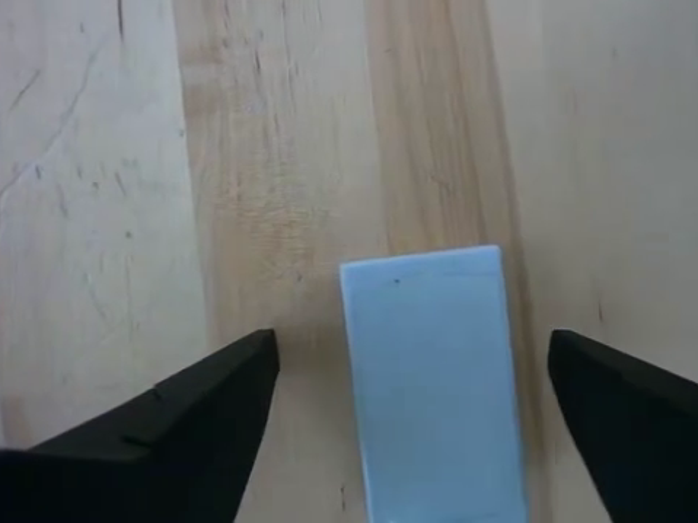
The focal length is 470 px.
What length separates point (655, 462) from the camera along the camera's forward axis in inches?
2.78

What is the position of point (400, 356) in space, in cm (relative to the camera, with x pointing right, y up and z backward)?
(1.0, -1.9, -9.2)

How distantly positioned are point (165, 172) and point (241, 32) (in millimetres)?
35

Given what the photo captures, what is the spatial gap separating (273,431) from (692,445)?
0.080 m

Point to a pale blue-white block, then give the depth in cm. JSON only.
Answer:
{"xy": [434, 379], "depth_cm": 9.2}

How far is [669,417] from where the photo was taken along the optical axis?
6.8 cm

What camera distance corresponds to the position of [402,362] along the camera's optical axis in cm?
9.2

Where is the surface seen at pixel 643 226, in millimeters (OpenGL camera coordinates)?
(72, 9, -111)

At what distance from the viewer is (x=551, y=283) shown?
110mm

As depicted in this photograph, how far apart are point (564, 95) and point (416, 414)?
0.081m

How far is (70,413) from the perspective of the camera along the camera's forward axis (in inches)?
4.08

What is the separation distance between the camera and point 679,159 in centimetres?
11.1

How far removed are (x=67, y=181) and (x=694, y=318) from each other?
0.149 m

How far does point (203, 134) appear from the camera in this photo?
10.4cm

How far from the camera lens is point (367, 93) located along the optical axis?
0.347ft
